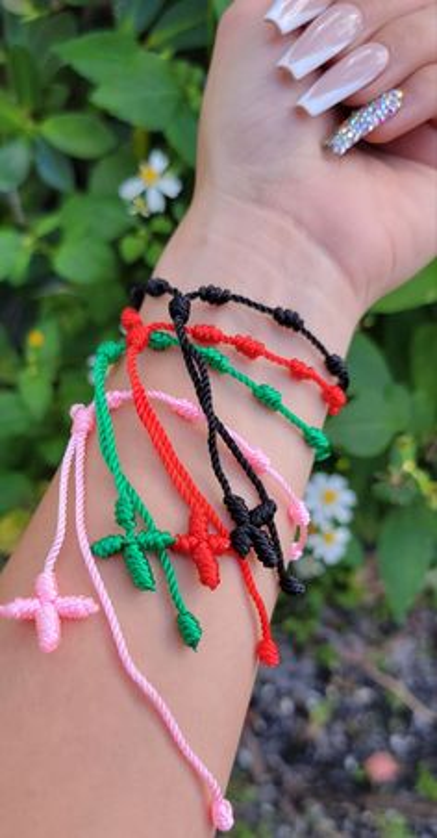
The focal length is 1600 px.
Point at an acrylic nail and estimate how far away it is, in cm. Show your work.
Pixel: (345, 78)
Endpoints: (304, 108), (386, 49)
Apparent size = √((386 − 304)² + (108 − 49)²) = 101 px
Actual size ≈ 2.9 cm
Depth = focal length × actual size ÷ apparent size = 1600 × 2.9 ÷ 101 = 45.9 cm
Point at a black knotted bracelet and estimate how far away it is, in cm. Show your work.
Pixel: (236, 505)
Endpoints: (173, 297), (291, 594)
Apparent size = √((291 − 173)² + (594 − 297)²) = 320 px
Actual size ≈ 7.9 cm
Depth = focal length × actual size ÷ apparent size = 1600 × 7.9 ÷ 320 = 39.5 cm
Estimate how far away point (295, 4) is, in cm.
47.0
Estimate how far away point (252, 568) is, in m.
0.41
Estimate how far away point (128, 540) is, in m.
0.38
